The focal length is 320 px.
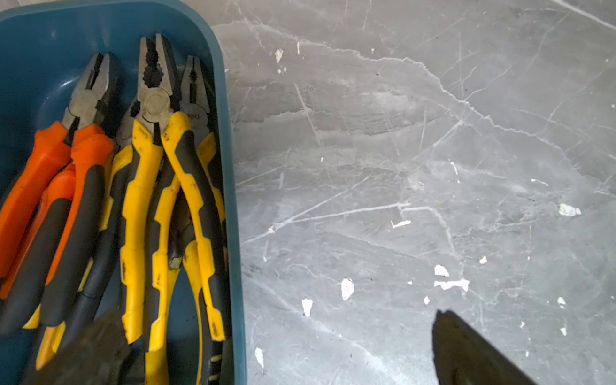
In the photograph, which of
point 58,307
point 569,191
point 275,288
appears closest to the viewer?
point 58,307

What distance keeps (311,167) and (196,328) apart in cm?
12.9

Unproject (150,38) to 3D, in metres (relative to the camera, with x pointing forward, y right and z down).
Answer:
(0.193, -0.108, -0.098)

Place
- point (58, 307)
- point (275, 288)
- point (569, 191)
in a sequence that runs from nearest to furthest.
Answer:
point (58, 307)
point (275, 288)
point (569, 191)

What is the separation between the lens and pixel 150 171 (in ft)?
0.593

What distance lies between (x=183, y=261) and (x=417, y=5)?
251 millimetres

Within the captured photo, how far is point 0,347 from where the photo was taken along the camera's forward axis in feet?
0.600

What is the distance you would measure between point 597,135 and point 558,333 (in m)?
0.135

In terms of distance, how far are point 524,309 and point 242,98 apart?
23.8cm

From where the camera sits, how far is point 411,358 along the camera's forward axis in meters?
0.232

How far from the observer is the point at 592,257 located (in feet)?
0.811

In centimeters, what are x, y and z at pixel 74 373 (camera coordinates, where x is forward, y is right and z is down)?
(7.0, -5.2, 3.7)

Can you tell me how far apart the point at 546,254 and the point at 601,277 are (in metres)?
0.038

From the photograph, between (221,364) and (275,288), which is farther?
(275,288)

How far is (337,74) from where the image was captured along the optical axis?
23.9cm

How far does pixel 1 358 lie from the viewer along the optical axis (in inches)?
7.23

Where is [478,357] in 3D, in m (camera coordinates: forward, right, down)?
(0.088, 0.041, 0.037)

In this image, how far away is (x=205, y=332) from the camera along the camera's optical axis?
0.182 m

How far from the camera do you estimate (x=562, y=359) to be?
0.241 m

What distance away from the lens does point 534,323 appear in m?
0.240

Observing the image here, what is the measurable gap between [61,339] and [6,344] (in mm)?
49

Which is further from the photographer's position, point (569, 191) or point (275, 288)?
point (569, 191)
